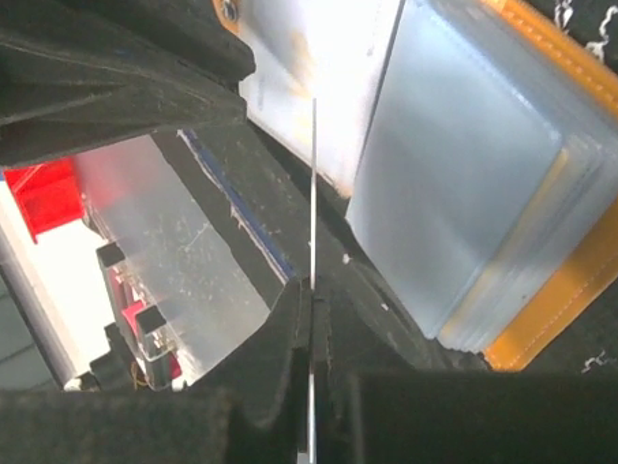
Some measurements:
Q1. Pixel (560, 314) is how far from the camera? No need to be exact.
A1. ~15 centimetres

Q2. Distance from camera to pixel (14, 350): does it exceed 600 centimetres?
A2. No

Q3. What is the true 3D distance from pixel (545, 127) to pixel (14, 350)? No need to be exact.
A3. ~250 centimetres

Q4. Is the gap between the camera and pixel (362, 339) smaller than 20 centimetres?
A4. Yes

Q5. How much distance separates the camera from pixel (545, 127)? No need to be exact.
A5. ~12 centimetres

